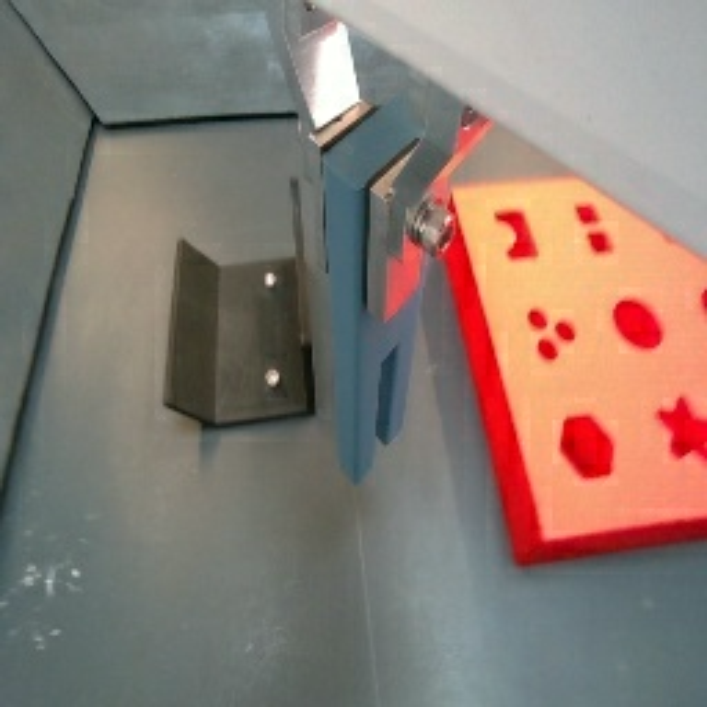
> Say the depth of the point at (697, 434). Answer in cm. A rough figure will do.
28 cm
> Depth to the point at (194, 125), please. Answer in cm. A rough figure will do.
48 cm
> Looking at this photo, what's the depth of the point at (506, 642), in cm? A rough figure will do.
27 cm
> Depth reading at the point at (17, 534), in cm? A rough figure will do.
30 cm
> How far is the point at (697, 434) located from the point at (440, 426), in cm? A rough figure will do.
17 cm
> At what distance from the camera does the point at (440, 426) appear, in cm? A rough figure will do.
34 cm
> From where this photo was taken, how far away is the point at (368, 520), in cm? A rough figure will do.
31 cm
